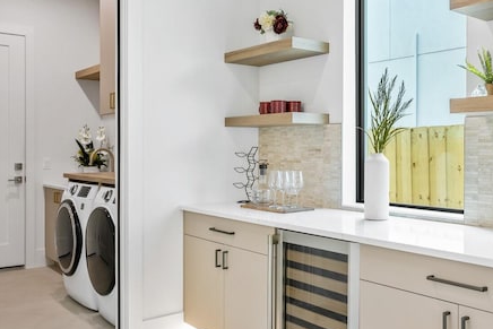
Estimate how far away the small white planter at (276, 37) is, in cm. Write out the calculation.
Endpoints: (262, 38), (293, 30)
Physical size ≈ 21.1 cm
Size in pixels = √((293 - 262)² + (38 - 30)²) = 32 px
Focal length ≈ 530 px
Distance = focal length · physical size / size in pixels = 530 · 21.1 / 32 = 349.5 cm
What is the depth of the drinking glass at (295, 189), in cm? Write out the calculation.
Endpoints: (296, 170), (294, 208)
Physical size ≈ 21.2 cm
Size in pixels = √((296 - 294)² + (208 - 170)²) = 38 px
Distance = focal length · physical size / size in pixels = 530 · 21.2 / 38 = 295.7 cm
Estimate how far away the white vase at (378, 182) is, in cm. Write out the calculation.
Endpoints: (376, 153), (376, 220)
Physical size ≈ 34.6 cm
Size in pixels = 220 - 153 = 67 px
Distance = focal length · physical size / size in pixels = 530 · 34.6 / 67 = 273.7 cm
